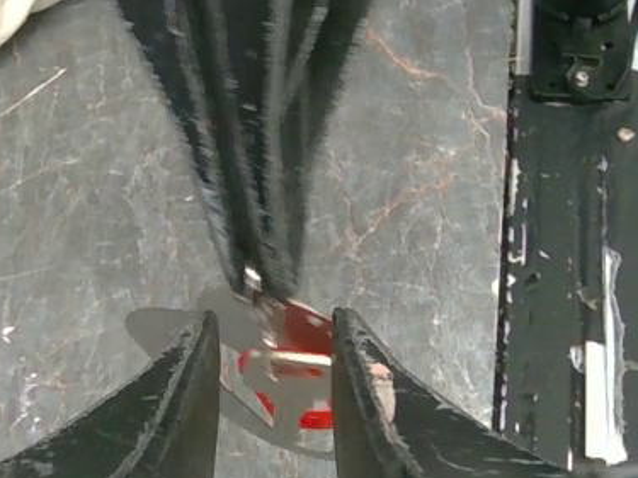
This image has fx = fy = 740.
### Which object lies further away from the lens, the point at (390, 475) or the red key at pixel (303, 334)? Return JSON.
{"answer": "red key at pixel (303, 334)"}

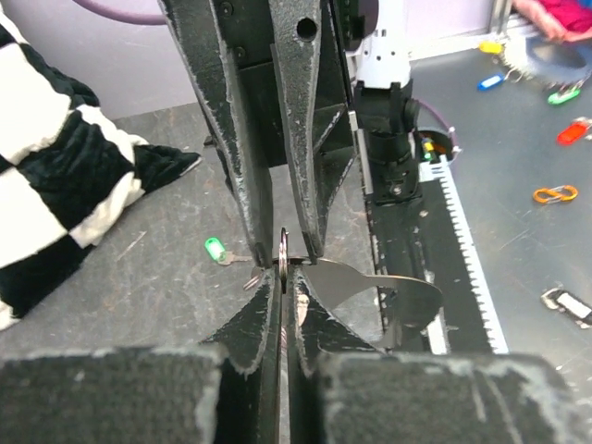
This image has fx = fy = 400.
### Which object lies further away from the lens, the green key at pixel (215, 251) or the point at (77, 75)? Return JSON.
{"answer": "point at (77, 75)"}

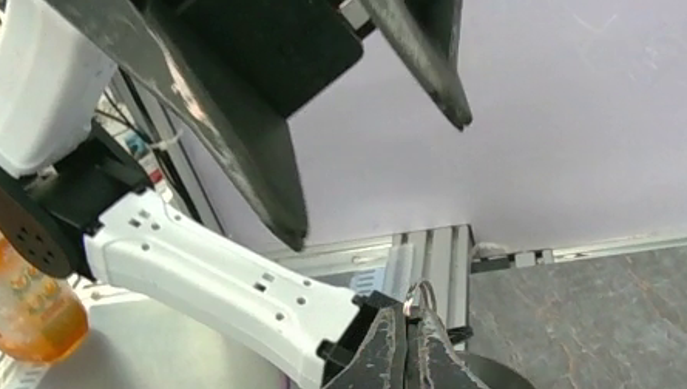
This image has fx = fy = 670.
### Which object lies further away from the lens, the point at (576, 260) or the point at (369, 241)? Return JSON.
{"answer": "point at (369, 241)"}

